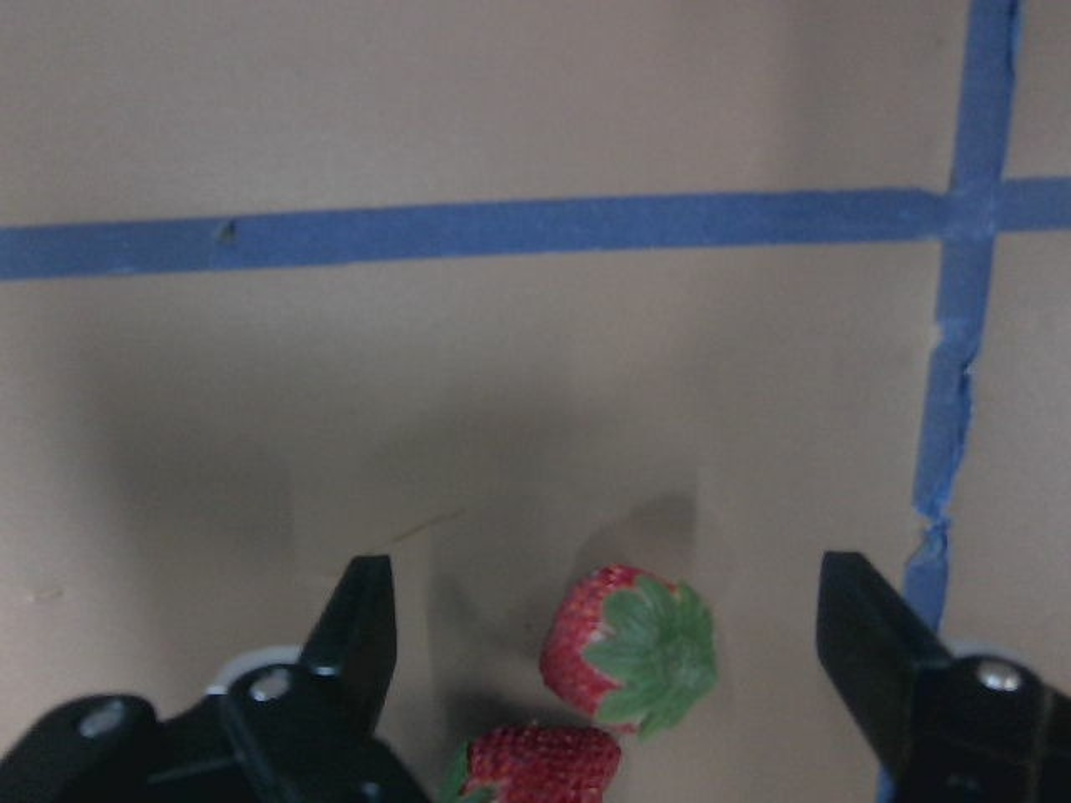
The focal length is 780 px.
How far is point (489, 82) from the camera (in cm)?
13.7
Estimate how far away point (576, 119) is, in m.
0.139
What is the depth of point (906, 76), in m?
0.137
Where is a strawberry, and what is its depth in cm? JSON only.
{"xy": [626, 656], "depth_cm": 13.9}
